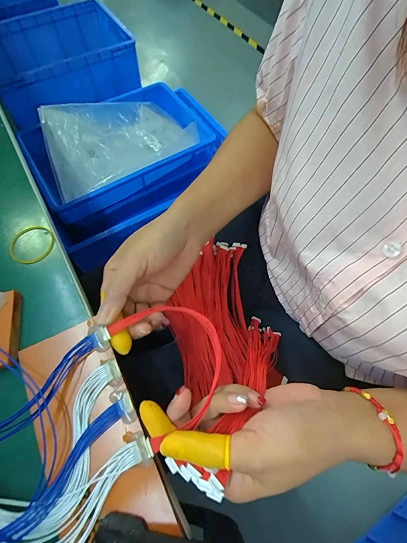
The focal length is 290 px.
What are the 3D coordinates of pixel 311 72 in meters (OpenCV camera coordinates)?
(0.083, -0.153, 0.226)

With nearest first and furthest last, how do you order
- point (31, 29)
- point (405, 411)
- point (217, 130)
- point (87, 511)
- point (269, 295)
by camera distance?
1. point (87, 511)
2. point (405, 411)
3. point (269, 295)
4. point (217, 130)
5. point (31, 29)

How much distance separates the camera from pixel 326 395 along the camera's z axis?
23.3cm

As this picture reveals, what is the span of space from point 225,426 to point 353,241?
17.9cm

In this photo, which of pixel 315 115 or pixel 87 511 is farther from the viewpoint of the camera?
pixel 315 115

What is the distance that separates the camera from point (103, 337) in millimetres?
257

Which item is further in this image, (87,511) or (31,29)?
(31,29)

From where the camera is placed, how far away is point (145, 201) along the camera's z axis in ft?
2.538

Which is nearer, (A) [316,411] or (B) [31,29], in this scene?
(A) [316,411]

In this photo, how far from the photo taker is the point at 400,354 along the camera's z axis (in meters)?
0.221

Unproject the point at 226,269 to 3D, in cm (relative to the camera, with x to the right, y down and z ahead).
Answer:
(3.3, -0.3, 41.9)

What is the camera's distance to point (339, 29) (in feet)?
0.659

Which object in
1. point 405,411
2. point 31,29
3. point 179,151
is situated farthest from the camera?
point 31,29

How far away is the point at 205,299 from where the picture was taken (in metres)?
0.378

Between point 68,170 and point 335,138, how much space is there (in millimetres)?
661

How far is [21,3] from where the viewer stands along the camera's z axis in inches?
65.34

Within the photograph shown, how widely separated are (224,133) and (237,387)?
75.9 centimetres

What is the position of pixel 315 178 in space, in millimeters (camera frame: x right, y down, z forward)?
(92, -76, 241)

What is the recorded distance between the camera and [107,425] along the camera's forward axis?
0.227 metres

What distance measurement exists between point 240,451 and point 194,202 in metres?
0.233

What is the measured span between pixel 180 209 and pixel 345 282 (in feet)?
0.567

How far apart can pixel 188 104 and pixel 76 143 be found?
36.8 cm

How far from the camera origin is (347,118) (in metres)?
0.207
